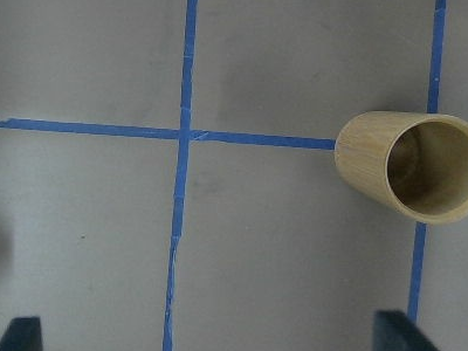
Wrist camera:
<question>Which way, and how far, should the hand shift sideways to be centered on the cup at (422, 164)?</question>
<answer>Right by 0.226 m.</answer>
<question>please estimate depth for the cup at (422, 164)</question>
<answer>About 0.499 m.</answer>
